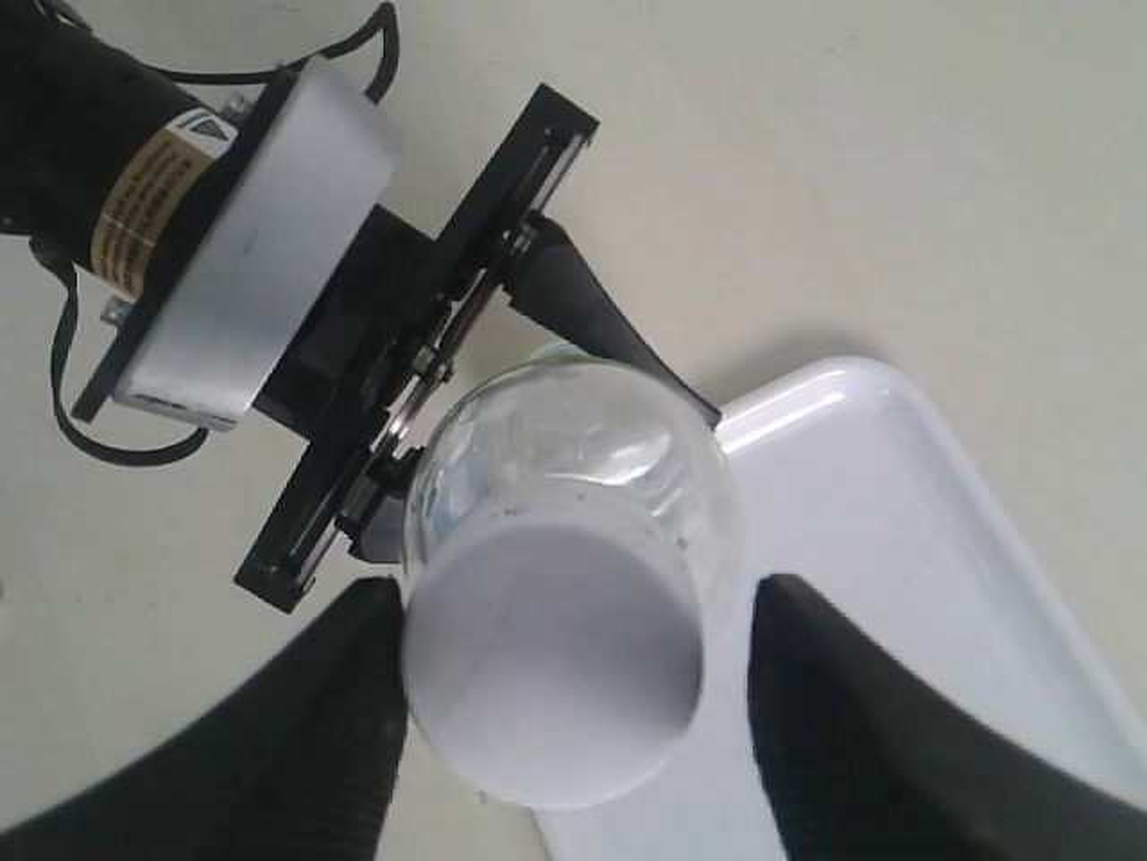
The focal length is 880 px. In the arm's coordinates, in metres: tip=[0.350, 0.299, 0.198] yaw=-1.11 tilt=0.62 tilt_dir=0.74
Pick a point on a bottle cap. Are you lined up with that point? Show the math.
Bottle cap: pixel (552, 666)
Where the gripper would land, going straight down: (582, 645)
Error right in the picture ≈ -0.001 m
Error up in the picture ≈ -0.002 m
Picture right, in the arm's axes = (cos(yaw), sin(yaw)) = (cos(-1.11), sin(-1.11)) = (0.445, -0.896)
Picture up, in the arm's axes = (-sin(yaw), cos(yaw)) = (0.896, 0.445)
Move = error right · picture right + error up · picture up = -0.001 · (0.445, -0.896) + (-0.002) · (0.896, 0.445) = (-0.002, 0.000) m
Target = tip + move = (0.350, 0.299) + (-0.002, 0.000) = (0.348, 0.299) m
Length of the move = √((-0.002)² + 0.000²) = 0.002 m
Lined up (within 0.02 m)? 0.002 < 0.02, so yes
